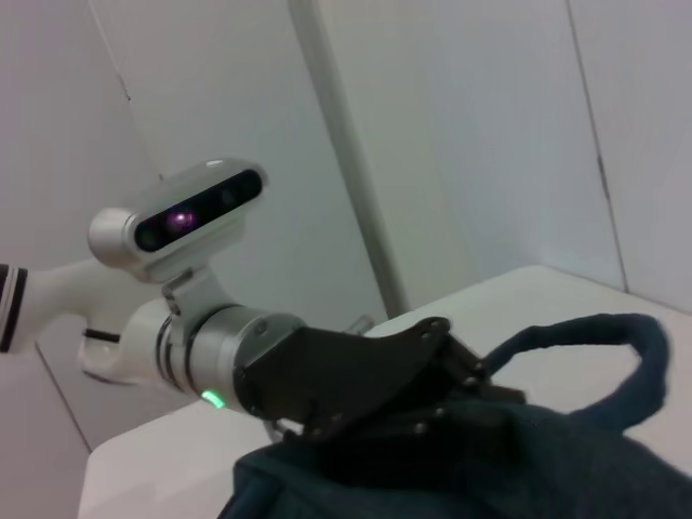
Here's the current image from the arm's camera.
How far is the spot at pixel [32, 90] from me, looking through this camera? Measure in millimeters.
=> The camera is 1123 millimeters from the spot at pixel [32, 90].
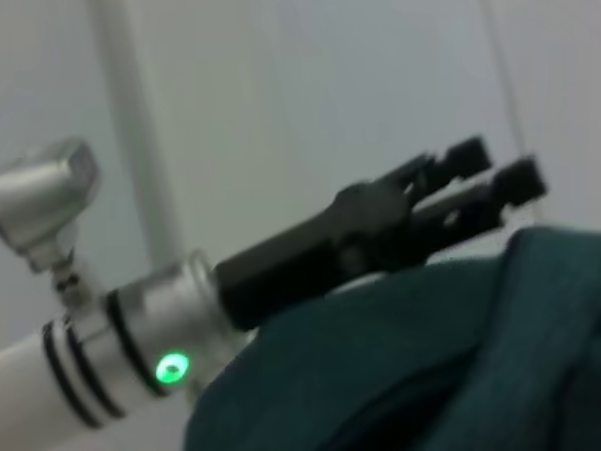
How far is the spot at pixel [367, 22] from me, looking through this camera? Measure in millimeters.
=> The camera is 802 millimeters from the spot at pixel [367, 22].
